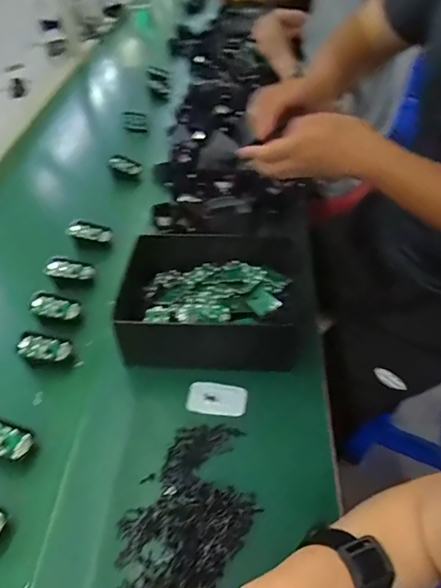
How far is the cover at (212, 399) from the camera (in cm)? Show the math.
Endpoints: (187, 396), (247, 403)
Actual size ≈ 7.7 cm
Size in pixels = √((247 − 187)² + (403 − 396)²) = 60 px
Focal length ≈ 440 px
Distance = focal length × actual size ÷ size in pixels = 440 × 7.7 ÷ 60 = 56.5 cm
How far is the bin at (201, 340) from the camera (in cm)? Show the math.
Endpoints: (116, 299), (315, 299)
Actual size ≈ 28.9 cm
Size in pixels = 315 − 116 = 199 px
Distance = focal length × actual size ÷ size in pixels = 440 × 28.9 ÷ 199 = 63.9 cm
